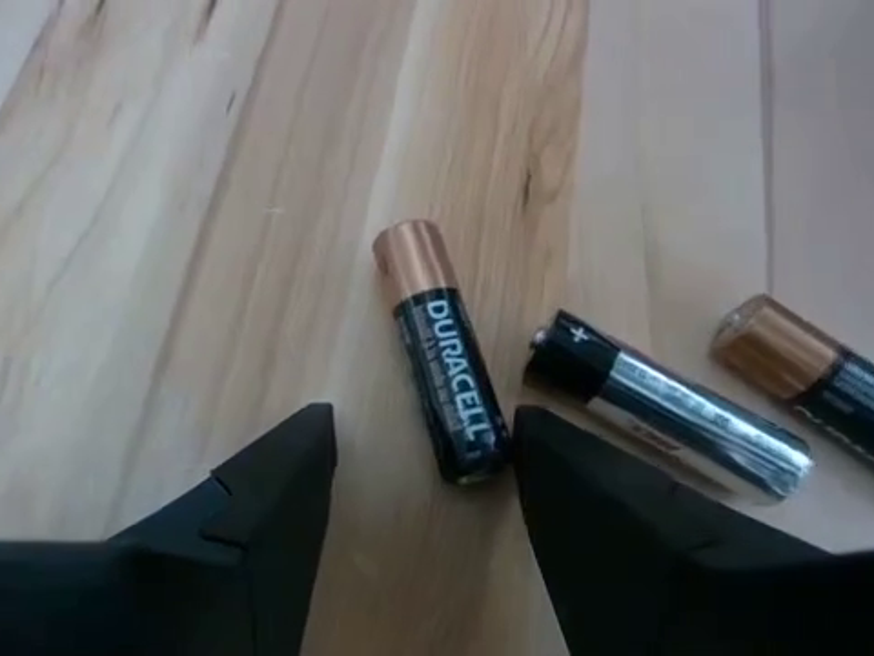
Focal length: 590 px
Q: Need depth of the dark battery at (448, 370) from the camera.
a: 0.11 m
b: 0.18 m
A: a
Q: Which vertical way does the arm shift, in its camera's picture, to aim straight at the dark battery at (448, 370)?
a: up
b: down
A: a
